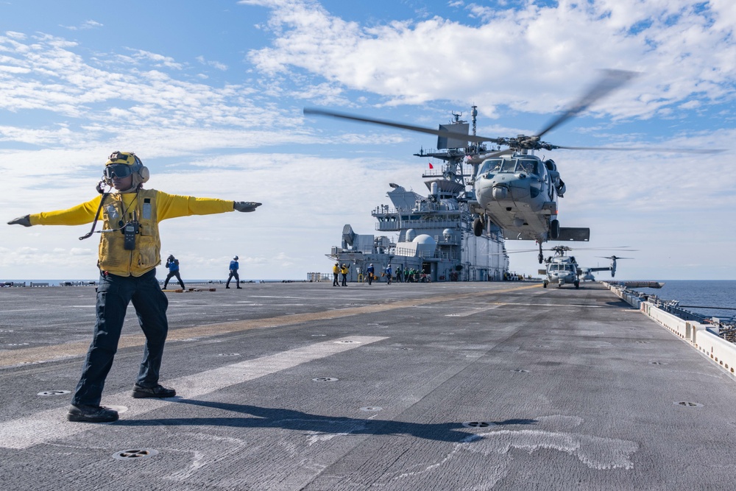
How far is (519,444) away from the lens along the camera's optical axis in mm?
3975

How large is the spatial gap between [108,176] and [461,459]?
374 centimetres

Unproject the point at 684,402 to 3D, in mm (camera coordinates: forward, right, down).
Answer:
(5500, 3002, 1485)

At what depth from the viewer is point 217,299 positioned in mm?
21844

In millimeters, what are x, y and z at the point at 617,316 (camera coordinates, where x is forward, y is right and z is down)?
(17531, 7545, 2133)

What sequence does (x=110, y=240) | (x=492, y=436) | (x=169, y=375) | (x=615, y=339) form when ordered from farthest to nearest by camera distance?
(x=615, y=339) > (x=169, y=375) > (x=110, y=240) > (x=492, y=436)

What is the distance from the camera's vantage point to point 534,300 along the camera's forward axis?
1019 inches

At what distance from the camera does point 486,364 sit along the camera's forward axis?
7355 millimetres

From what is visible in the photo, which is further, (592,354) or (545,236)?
(545,236)

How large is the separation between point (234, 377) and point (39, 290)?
3063cm

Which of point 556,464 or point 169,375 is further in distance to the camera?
point 169,375

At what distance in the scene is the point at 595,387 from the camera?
20.0 ft

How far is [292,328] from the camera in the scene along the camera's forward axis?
37.7 ft

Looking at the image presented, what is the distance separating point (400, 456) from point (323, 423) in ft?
3.02

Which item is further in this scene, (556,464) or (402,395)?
(402,395)

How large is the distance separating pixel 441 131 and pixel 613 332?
8903mm

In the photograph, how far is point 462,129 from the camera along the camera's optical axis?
7881cm

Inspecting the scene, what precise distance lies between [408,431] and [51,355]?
5463 mm

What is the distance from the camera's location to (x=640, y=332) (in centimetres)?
1257

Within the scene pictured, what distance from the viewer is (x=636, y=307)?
23.1 m

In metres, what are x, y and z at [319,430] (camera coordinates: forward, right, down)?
(4.23, -0.35, 1.35)

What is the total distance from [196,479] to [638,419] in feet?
11.6

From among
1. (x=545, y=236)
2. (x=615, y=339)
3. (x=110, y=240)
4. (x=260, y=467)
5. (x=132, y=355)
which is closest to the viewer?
(x=260, y=467)
